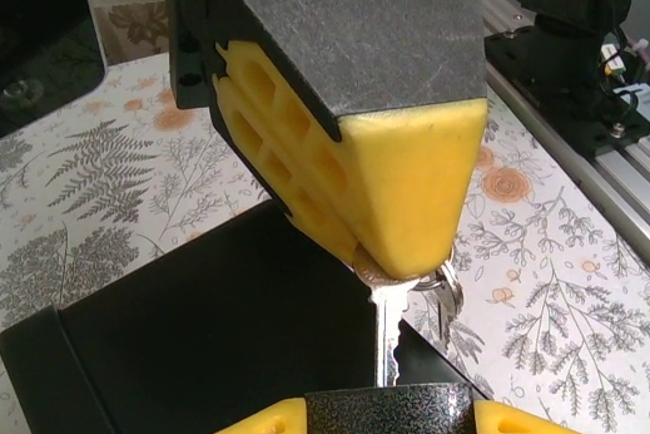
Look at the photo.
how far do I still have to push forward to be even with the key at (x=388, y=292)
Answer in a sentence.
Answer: Ignoring sideways offset, the key at (x=388, y=292) is ahead of the fingertips along the gripper's pointing direction by 24 mm.
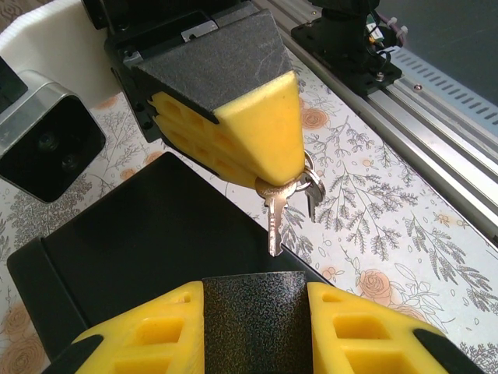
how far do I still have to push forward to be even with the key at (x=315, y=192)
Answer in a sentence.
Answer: Ignoring sideways offset, the key at (x=315, y=192) is ahead of the fingertips along the gripper's pointing direction by 44 mm.
